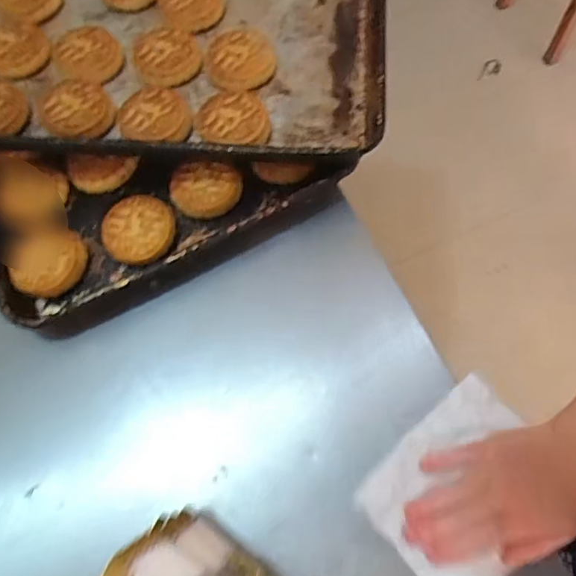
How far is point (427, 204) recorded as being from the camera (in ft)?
4.957

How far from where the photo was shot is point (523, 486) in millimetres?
432

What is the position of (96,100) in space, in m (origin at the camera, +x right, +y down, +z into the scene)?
(-0.208, -0.204, 0.562)

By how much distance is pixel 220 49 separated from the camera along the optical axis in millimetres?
584

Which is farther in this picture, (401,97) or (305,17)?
(401,97)

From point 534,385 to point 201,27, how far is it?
1076mm

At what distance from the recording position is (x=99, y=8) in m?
0.665

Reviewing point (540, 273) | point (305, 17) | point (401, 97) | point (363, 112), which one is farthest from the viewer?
point (401, 97)

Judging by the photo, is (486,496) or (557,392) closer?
(486,496)

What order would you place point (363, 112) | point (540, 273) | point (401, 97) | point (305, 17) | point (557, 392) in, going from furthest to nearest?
point (401, 97) → point (540, 273) → point (557, 392) → point (305, 17) → point (363, 112)

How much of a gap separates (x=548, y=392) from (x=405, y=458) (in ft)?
3.033

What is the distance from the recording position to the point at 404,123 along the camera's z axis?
5.275ft

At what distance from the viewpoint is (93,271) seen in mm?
552

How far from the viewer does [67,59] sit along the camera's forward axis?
0.596m

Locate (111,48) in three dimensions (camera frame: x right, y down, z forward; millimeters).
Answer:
(-206, -280, 604)

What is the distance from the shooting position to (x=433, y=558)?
1.432 ft

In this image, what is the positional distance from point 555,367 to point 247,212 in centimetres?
98.7

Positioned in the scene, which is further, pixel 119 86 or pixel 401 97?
pixel 401 97

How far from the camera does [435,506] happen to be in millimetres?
446

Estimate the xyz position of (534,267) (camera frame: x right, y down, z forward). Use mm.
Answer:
(661, -56, 1396)

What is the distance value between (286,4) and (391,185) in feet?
3.057

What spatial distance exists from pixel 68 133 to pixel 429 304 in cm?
100.0

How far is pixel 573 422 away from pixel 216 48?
51.7 centimetres
